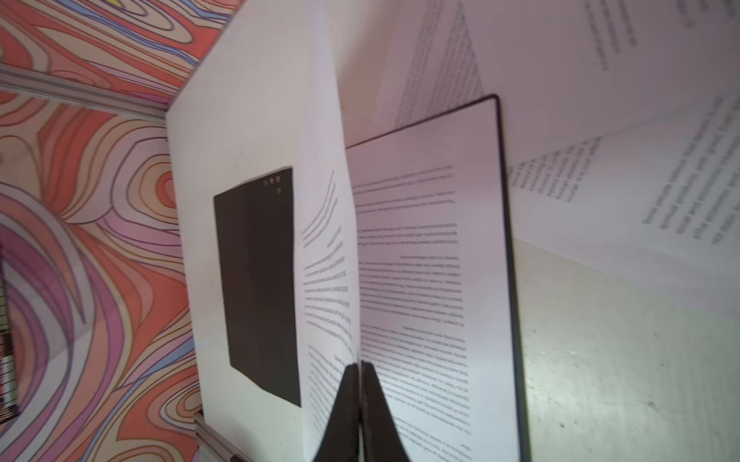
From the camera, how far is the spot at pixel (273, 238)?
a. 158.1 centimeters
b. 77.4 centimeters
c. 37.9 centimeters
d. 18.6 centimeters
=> c
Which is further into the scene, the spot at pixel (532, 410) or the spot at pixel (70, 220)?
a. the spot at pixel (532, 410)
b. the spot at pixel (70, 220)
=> b
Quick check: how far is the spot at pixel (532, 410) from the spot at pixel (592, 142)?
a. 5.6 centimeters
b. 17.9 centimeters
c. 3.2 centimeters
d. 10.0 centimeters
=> b
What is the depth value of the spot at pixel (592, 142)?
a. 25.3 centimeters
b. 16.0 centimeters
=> b
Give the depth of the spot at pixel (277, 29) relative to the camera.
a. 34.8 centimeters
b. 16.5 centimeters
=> a
